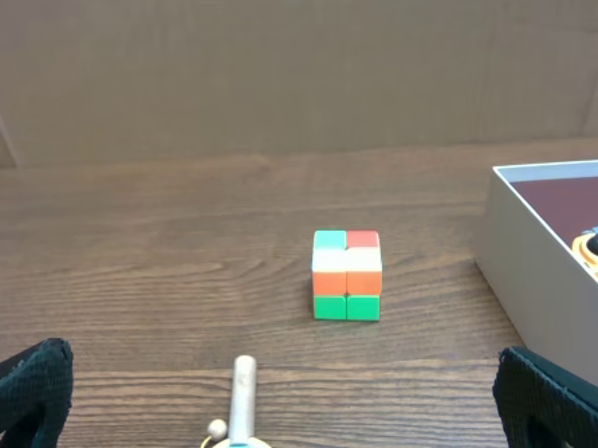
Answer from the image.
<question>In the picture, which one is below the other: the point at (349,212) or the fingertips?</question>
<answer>In the picture, the fingertips are below the point at (349,212).</answer>
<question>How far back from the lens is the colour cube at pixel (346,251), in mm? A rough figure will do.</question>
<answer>320 millimetres, roughly.</answer>
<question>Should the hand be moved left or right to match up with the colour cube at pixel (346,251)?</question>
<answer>Right, I think.</answer>
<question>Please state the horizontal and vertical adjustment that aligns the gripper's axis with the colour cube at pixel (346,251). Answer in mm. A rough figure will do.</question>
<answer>Go 43 millimetres right and 98 millimetres down.</answer>
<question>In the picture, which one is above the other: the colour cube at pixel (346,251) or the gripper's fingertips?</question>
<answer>The colour cube at pixel (346,251) appears above the gripper's fingertips in the picture.</answer>
